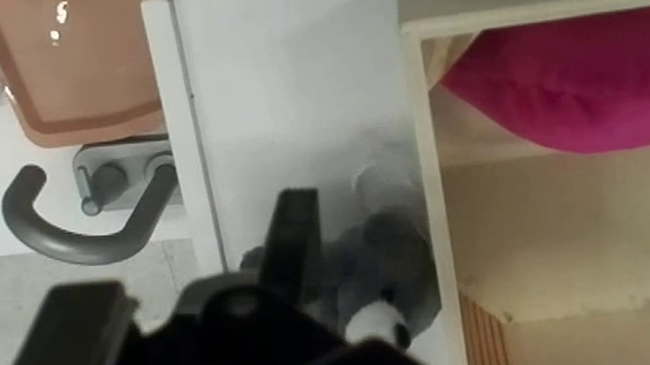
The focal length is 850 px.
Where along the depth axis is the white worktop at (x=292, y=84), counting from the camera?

0.265 meters.

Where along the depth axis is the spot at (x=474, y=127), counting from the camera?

0.260 meters.

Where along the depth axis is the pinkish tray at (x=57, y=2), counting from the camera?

0.654 meters.

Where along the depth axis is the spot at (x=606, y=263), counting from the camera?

0.277 meters.

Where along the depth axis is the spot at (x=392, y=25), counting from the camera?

0.254 meters.

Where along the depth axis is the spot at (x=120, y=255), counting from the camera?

0.571 meters.

